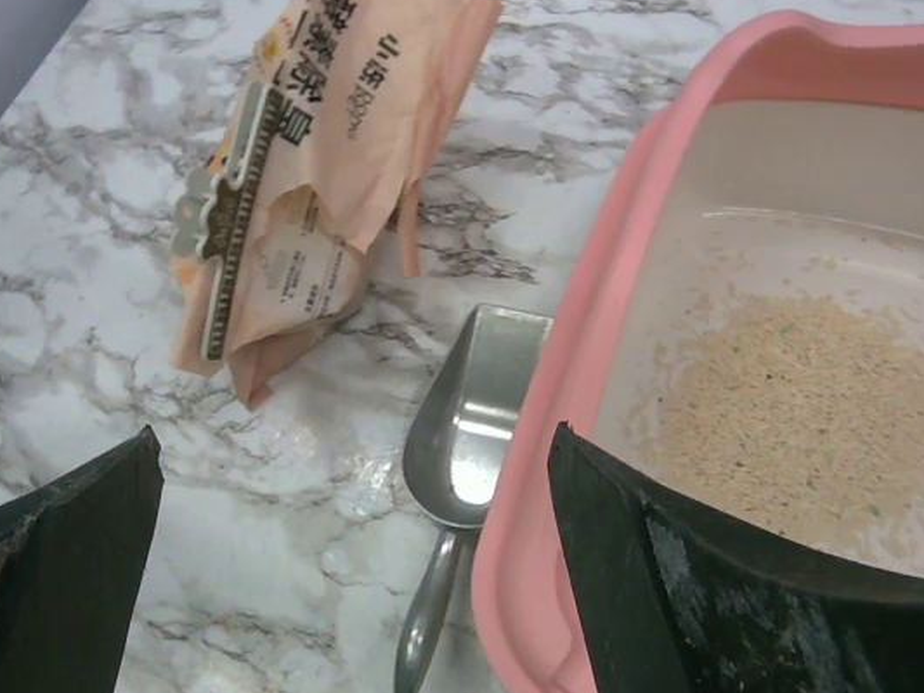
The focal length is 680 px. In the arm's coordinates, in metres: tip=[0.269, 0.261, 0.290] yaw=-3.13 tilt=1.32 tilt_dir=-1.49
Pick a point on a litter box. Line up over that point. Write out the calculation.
Litter box: at (779, 182)
Spot straight below the gripper: (468, 576)
Error right in the picture ≈ 0.194 m
Error up in the picture ≈ 0.221 m
Picture right, in the arm's axes = (cos(yaw), sin(yaw)) = (cos(-3.13), sin(-3.13)) = (-1.000, -0.012)
Picture up, in the arm's axes = (-sin(yaw), cos(yaw)) = (0.012, -1.000)
Move = error right × picture right + error up × picture up = 0.194 × (-1.000, -0.012) + 0.221 × (0.012, -1.000) = (-0.191, -0.223) m
Goal = tip + move = (0.269, 0.261) + (-0.191, -0.223) = (0.078, 0.038) m
Length of the move = √((-0.191)² + (-0.223)²) = 0.294 m
Already lined up (within 0.02 m)? 0.294 ≥ 0.02, so no
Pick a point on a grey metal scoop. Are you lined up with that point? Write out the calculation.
Grey metal scoop: at (463, 428)
Spot straight below the gripper: (468, 576)
Error right in the picture ≈ -0.007 m
Error up in the picture ≈ 0.099 m
Picture right, in the arm's axes = (cos(yaw), sin(yaw)) = (cos(-3.13), sin(-3.13)) = (-1.000, -0.012)
Picture up, in the arm's axes = (-sin(yaw), cos(yaw)) = (0.012, -1.000)
Move = error right × picture right + error up × picture up = -0.007 × (-1.000, -0.012) + 0.099 × (0.012, -1.000) = (0.008, -0.099) m
Goal = tip + move = (0.269, 0.261) + (0.008, -0.099) = (0.277, 0.162) m
Length of the move = √(0.008² + (-0.099)²) = 0.099 m
Lined up (within 0.02 m)? 0.099 ≥ 0.02, so no
